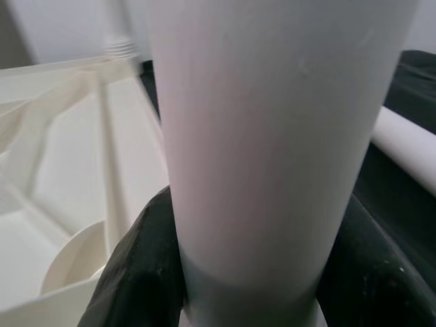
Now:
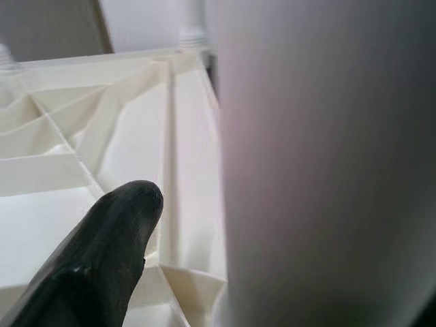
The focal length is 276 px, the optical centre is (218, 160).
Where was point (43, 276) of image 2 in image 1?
on the gripper
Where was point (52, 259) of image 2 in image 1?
on the gripper
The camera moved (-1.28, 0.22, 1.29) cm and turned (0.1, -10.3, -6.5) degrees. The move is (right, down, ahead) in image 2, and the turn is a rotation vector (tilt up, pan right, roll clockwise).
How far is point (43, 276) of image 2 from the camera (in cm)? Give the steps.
Same point in image 1: it moves with the camera, so can't triangulate
Estimated depth ≈ 5.8 cm
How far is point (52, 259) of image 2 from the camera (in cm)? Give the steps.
Same point in image 1: it moves with the camera, so can't triangulate
Estimated depth ≈ 6.1 cm
